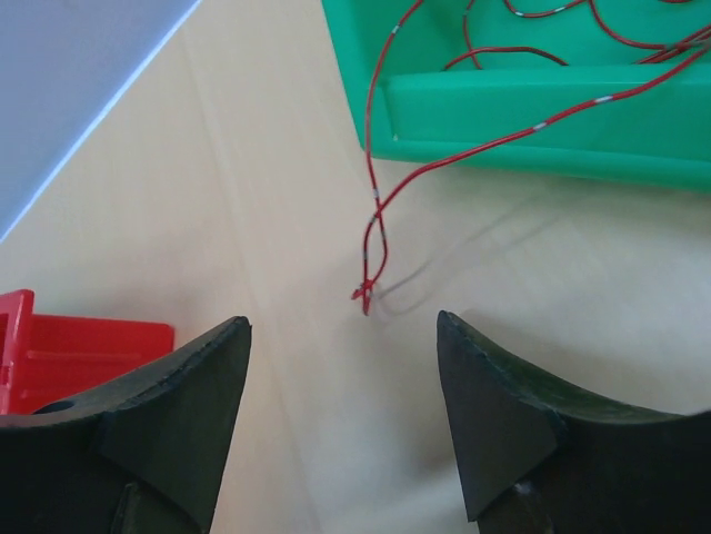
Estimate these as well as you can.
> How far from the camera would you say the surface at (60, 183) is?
14.9 in
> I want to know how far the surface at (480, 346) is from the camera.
4.3 in
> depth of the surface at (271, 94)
9.5 in
